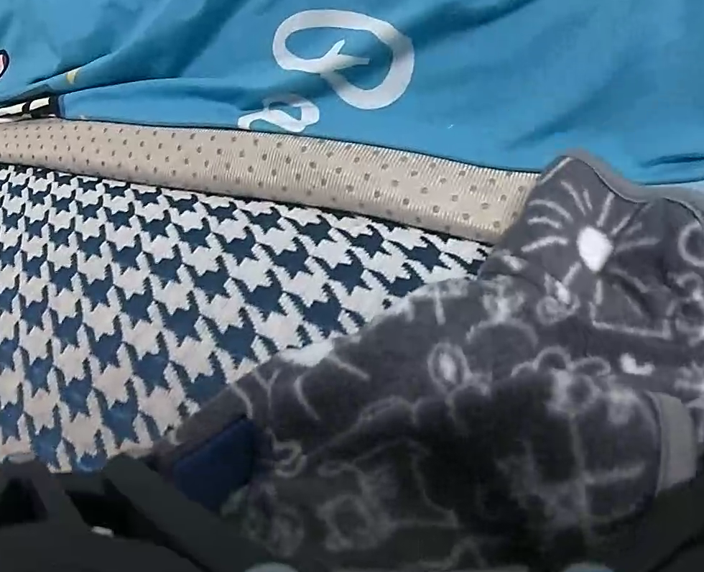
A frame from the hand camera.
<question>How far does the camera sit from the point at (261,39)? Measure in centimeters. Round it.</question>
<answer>about 25 cm</answer>
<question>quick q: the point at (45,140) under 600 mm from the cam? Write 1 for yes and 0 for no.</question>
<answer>1</answer>
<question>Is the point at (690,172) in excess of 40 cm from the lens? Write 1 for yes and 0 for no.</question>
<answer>0</answer>
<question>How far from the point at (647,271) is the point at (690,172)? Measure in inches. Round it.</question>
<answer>about 3 in</answer>
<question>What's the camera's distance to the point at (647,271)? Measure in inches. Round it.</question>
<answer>about 6 in</answer>
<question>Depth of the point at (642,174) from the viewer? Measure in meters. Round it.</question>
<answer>about 0.20 m</answer>
